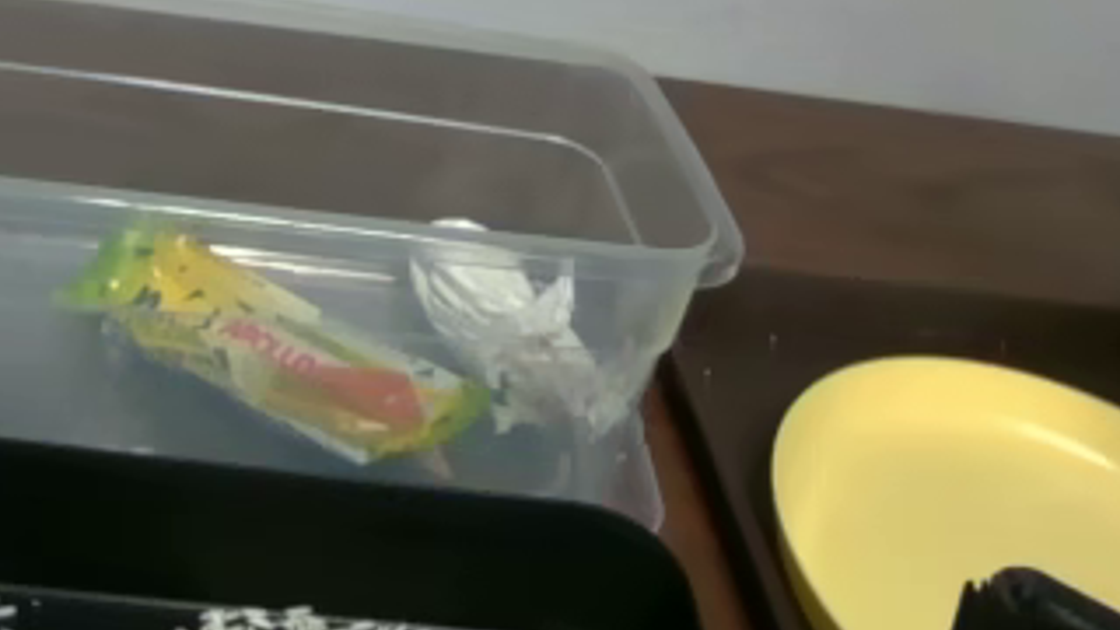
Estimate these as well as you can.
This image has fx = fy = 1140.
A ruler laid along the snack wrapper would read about 10 cm.
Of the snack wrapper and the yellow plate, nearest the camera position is the snack wrapper.
